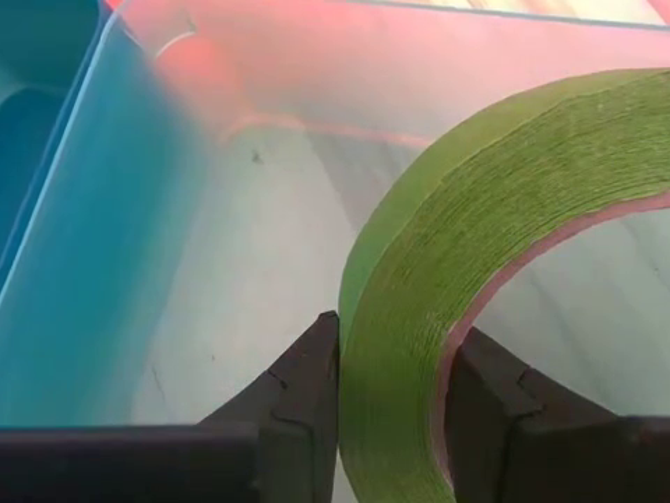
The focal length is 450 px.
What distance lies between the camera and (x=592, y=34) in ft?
0.62

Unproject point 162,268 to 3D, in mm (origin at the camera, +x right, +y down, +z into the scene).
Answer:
(-72, 7, 190)

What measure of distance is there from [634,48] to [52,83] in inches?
10.48

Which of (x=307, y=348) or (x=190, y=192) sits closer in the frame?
(x=307, y=348)

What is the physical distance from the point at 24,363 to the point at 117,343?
0.04m

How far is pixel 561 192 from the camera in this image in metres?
0.08

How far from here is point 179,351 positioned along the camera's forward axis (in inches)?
7.26

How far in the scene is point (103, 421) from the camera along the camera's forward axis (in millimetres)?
179

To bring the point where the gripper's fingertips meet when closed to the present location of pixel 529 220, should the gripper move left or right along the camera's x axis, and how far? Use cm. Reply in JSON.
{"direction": "right", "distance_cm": 2.2}

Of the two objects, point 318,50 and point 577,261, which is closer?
point 577,261

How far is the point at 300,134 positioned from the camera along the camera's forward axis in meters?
0.20

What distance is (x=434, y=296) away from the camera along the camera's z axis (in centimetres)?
9.1

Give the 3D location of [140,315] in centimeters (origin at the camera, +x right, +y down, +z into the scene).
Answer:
(-7.9, 2.6, 18.5)

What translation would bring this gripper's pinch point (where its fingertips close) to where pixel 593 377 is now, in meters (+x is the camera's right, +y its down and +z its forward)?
(0.077, 0.024, 0.044)

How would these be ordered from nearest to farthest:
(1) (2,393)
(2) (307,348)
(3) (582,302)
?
(2) (307,348) → (1) (2,393) → (3) (582,302)

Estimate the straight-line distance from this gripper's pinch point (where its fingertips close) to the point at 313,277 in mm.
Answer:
76

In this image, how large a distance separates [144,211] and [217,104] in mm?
59

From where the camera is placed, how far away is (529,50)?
0.19 metres

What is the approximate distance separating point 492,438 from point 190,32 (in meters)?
0.16

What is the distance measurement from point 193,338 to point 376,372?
4.33 inches

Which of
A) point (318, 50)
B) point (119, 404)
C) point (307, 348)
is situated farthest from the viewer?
point (318, 50)

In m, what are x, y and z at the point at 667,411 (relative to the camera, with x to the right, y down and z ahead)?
(0.109, 0.052, 0.145)

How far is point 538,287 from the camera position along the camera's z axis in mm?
163

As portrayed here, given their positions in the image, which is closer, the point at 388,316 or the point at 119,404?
the point at 388,316

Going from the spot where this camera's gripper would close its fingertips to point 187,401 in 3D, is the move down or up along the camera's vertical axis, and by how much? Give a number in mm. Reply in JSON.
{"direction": "down", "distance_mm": 40}

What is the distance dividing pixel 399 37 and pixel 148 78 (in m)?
0.11

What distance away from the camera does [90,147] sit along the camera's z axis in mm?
147
